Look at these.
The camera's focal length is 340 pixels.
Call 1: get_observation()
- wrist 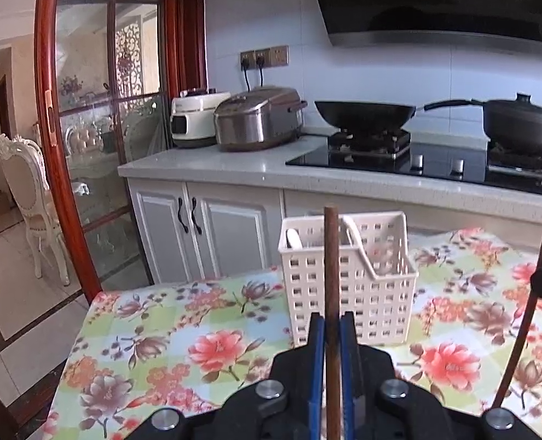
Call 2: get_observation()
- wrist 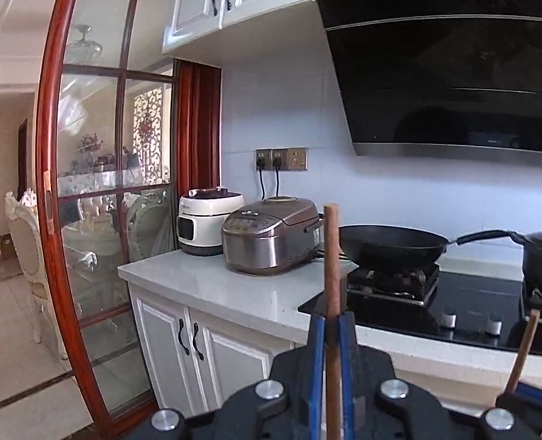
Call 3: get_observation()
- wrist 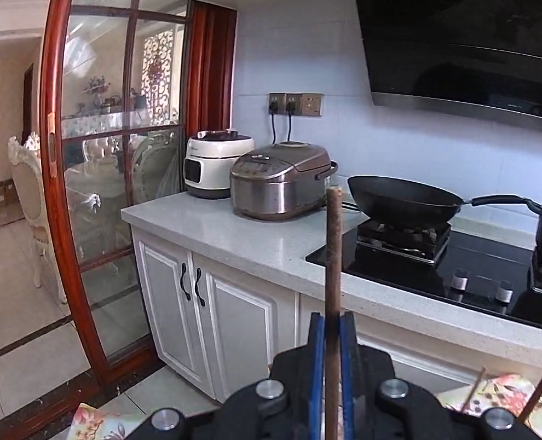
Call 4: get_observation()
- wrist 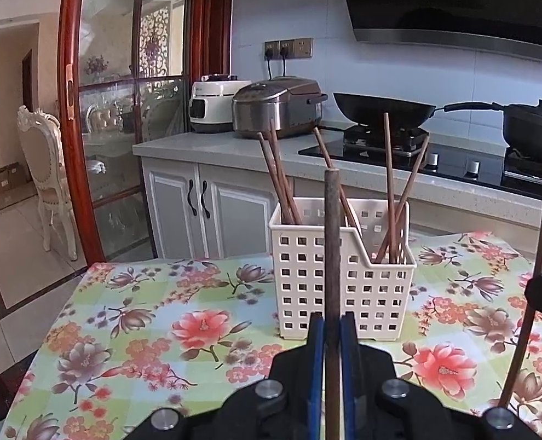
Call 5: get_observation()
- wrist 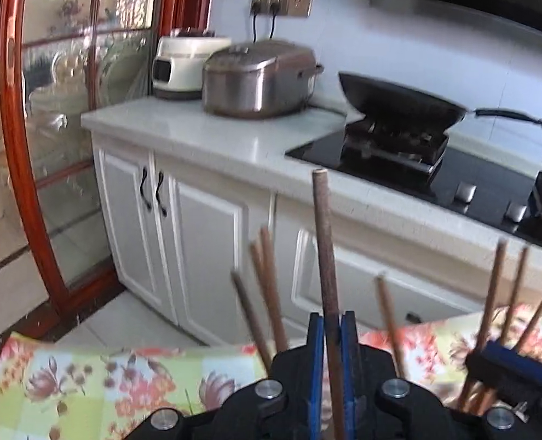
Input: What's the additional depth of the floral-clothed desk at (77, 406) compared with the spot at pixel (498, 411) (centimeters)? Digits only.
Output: 22.5
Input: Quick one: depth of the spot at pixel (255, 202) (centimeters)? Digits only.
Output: 68.4
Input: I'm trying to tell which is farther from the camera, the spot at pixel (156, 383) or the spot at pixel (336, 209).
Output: spot at pixel (336, 209)
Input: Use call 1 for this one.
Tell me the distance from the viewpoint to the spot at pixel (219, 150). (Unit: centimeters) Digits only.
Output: 127.0
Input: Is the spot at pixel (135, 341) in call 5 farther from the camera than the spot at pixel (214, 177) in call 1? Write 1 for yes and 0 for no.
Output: 1
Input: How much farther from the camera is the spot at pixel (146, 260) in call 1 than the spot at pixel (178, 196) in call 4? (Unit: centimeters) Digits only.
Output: 24.3
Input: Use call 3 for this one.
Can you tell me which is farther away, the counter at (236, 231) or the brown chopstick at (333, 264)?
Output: counter
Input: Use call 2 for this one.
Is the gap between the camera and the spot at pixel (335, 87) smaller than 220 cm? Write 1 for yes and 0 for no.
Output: 1
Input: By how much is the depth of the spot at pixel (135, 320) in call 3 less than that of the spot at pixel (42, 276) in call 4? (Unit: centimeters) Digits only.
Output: 45.4
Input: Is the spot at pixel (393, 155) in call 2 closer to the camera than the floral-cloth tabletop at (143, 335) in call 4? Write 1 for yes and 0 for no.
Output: 0
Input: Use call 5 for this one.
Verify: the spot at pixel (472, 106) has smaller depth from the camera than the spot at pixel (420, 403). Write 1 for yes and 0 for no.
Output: 0
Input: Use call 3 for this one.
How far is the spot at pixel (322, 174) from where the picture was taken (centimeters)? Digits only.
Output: 107.0
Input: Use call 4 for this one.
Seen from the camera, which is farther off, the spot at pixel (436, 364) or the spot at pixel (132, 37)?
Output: spot at pixel (132, 37)
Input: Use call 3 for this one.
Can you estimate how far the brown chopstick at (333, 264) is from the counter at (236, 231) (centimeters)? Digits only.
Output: 85.3
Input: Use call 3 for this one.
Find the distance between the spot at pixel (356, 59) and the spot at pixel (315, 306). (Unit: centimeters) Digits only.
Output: 88.1
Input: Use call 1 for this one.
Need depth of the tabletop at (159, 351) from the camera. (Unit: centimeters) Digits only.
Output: 42.2
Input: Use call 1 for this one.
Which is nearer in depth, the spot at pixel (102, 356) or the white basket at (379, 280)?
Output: white basket at (379, 280)
